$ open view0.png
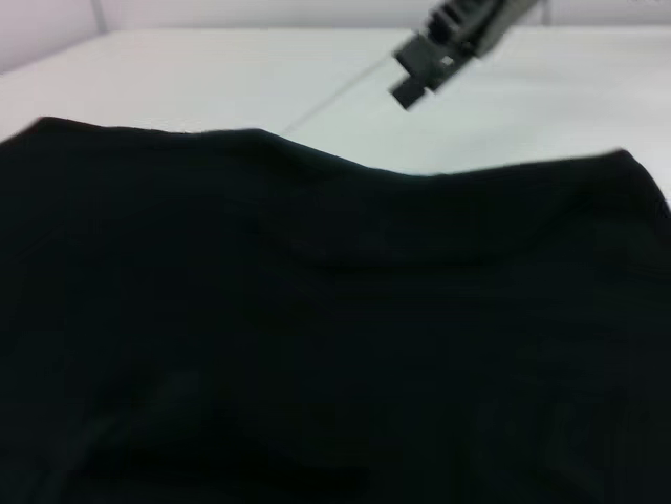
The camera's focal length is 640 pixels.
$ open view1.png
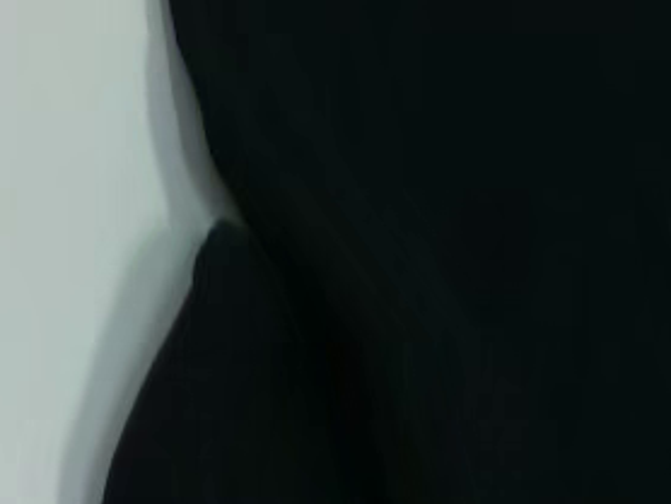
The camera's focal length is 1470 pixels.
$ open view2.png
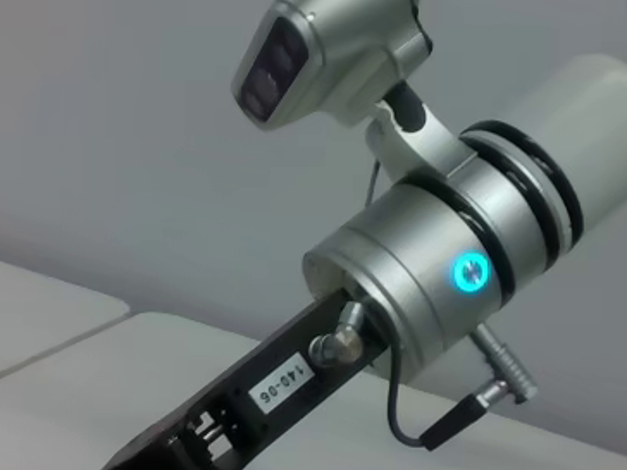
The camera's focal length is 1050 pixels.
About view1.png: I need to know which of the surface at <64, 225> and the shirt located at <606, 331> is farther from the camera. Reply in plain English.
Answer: My answer is the shirt located at <606, 331>.
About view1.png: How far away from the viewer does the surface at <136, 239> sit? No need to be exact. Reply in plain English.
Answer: Close to 30 cm.
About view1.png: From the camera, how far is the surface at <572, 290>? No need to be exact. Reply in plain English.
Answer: 36 cm from the camera.
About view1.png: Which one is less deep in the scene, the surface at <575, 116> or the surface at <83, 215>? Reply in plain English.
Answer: I'd say the surface at <83, 215>.
